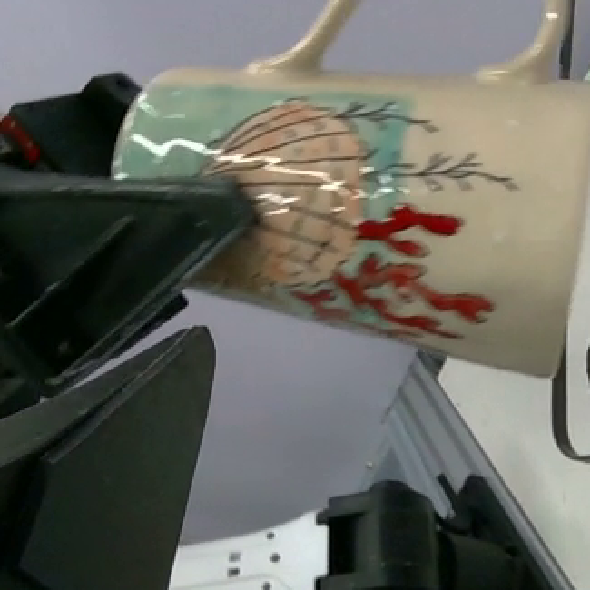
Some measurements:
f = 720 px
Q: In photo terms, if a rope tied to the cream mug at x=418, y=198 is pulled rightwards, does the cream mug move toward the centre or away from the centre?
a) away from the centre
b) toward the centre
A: a) away from the centre
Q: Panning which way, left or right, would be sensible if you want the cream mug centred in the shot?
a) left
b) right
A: b) right
